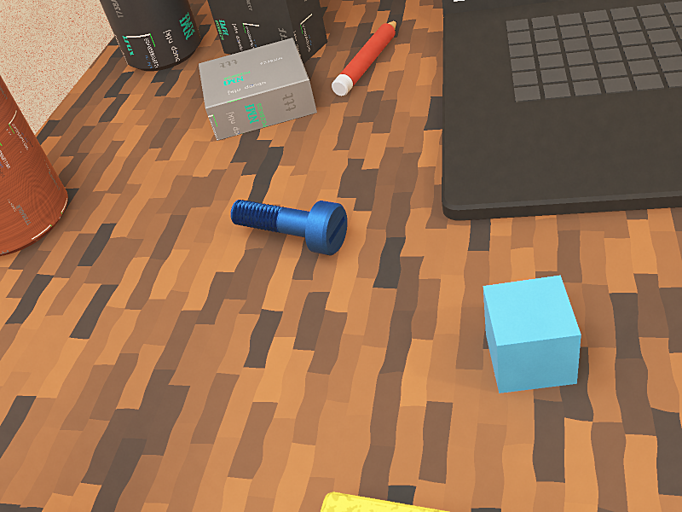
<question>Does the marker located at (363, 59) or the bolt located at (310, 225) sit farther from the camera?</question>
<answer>The marker</answer>
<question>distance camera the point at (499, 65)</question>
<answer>50.9 centimetres</answer>
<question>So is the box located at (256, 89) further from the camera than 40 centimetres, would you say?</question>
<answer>Yes</answer>
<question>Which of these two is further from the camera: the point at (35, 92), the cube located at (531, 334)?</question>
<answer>The point at (35, 92)</answer>
